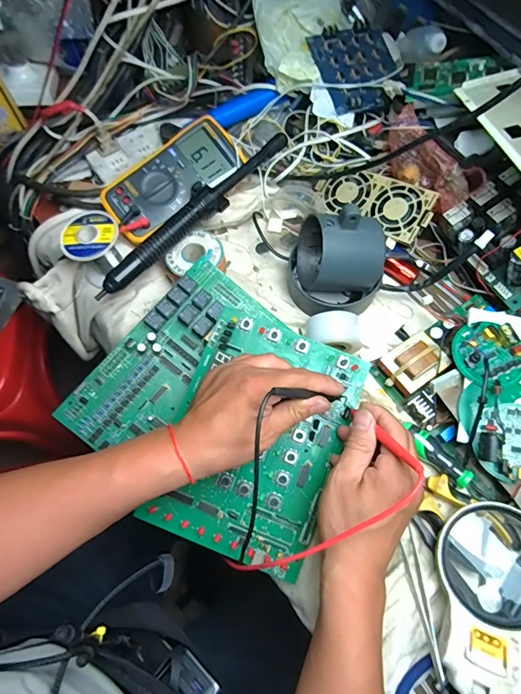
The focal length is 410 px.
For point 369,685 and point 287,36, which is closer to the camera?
point 369,685

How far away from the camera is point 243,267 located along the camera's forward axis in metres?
0.52

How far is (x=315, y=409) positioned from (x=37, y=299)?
36.1 centimetres

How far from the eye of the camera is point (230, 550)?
37.7cm

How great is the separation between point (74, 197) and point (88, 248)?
130 millimetres

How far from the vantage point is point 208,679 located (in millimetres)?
377

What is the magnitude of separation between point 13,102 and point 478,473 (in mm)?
758

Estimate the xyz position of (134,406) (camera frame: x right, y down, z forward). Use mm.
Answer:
(-129, 61, 423)

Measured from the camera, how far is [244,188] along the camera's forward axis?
0.55 metres

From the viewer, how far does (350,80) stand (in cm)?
53.5

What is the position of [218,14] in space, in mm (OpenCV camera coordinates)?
(-58, -459, 571)

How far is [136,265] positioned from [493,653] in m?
0.48

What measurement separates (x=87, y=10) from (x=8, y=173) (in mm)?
275

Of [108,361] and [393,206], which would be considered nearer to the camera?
[108,361]

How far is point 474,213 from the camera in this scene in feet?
1.46

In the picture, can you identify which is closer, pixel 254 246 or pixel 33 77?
pixel 254 246

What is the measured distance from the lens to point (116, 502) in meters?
0.32

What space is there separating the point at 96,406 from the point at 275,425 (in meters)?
0.19

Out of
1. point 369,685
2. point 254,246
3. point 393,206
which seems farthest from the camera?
point 254,246

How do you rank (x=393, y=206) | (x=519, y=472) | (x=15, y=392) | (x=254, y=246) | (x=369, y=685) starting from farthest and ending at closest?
(x=15, y=392), (x=254, y=246), (x=393, y=206), (x=519, y=472), (x=369, y=685)

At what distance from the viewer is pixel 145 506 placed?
1.257ft

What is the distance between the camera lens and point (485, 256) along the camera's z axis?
448 mm

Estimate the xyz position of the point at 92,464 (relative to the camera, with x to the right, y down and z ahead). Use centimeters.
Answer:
(-13.1, 9.1, 32.2)
